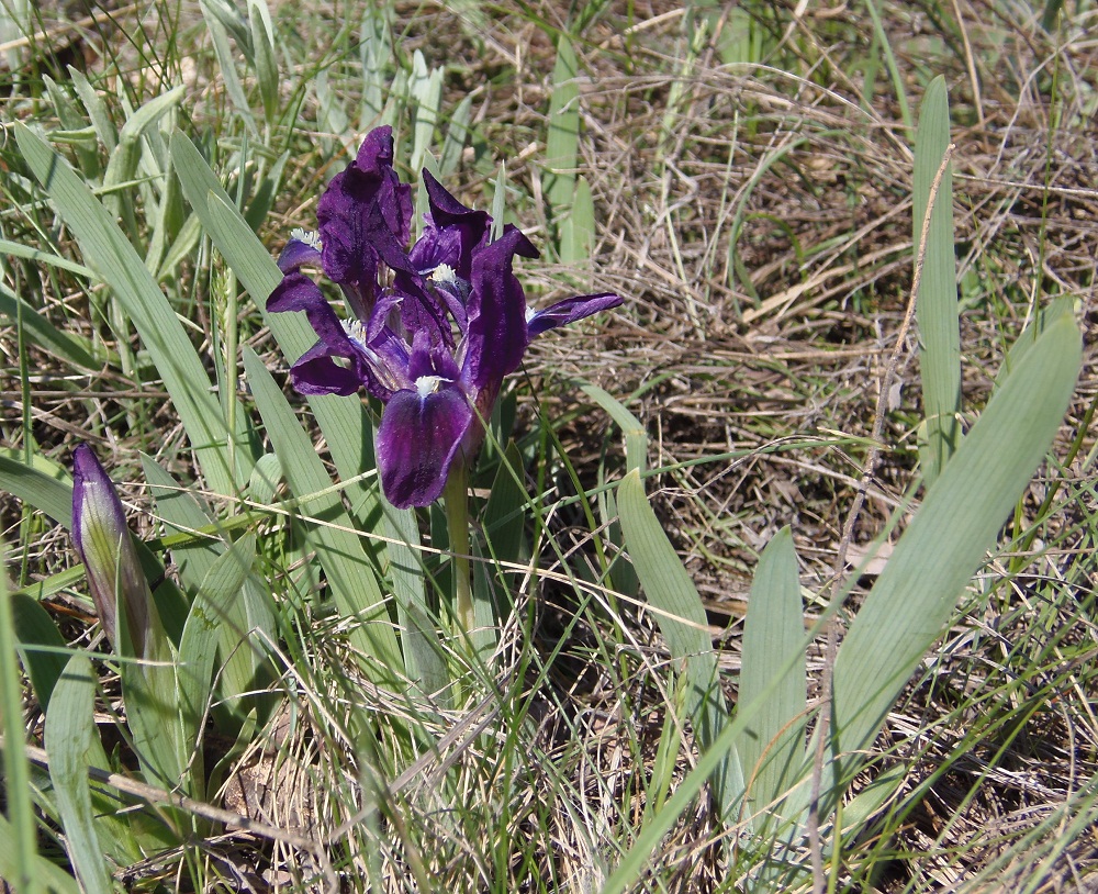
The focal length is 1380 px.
lens-to-flower stem at <460, 545> distance - 11.9 inches
range to the pale green sheath on bud at <110, 554> - 11.3 inches
camera depth of the purple iris flower at <415, 315> - 11.3 inches
nearer the camera, the point at <1077, 694> or the iris petal at <495, 313> - The iris petal at <495, 313>
